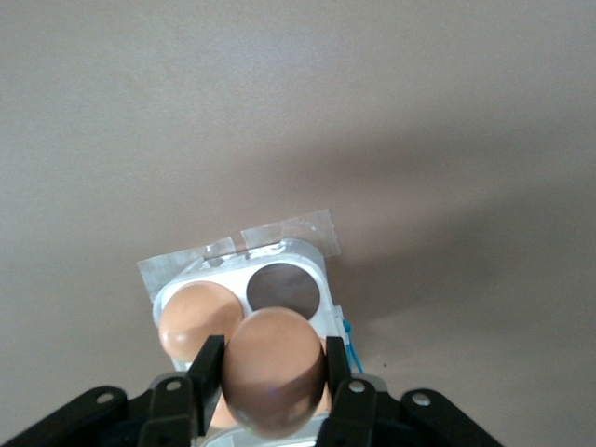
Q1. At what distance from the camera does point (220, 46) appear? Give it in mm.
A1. roughly 201 millimetres

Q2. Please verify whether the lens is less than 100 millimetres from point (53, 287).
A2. no

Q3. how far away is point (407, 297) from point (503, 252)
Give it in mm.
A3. roughly 64 millimetres

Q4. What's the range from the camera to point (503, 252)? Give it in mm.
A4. roughly 220 millimetres

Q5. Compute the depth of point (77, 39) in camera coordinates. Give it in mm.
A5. roughly 205 millimetres

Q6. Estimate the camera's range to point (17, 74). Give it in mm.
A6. roughly 213 millimetres

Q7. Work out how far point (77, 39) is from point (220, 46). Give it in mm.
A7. roughly 84 millimetres

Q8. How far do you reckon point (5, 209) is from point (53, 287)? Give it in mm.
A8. roughly 60 millimetres

